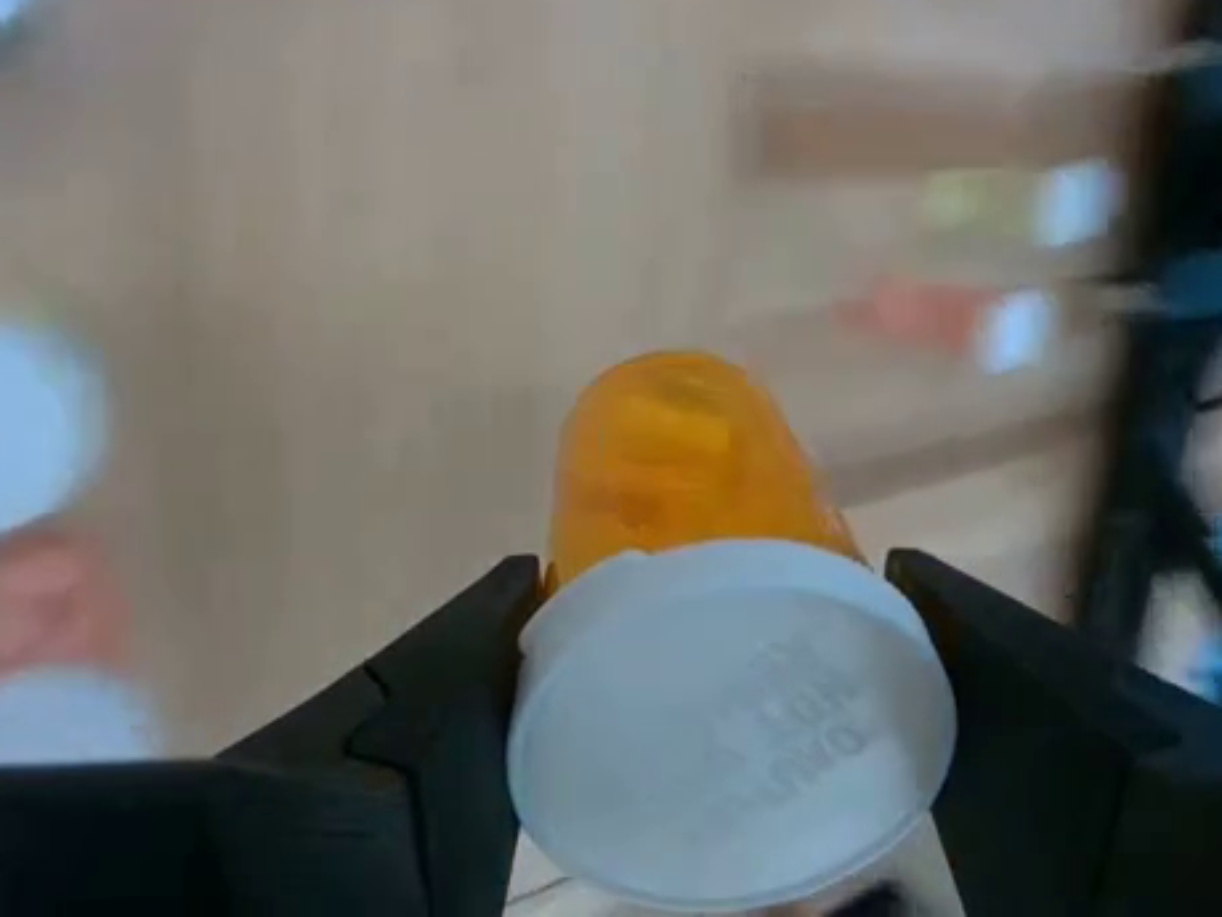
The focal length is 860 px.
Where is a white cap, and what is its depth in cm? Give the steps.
Pixel: (734, 742)
Opposite edges: (509, 754), (949, 697)
Size in pixels = √((949 − 509)² + (754 − 697)²) = 444 px
Actual size ≈ 4.2 cm
Distance = focal length × actual size / size in pixels = 860 × 4.2 / 444 = 8.1 cm
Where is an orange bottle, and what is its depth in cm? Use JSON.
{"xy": [686, 474], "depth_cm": 9.9}
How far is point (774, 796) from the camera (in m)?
0.08
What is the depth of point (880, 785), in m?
0.08
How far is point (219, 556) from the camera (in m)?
0.18
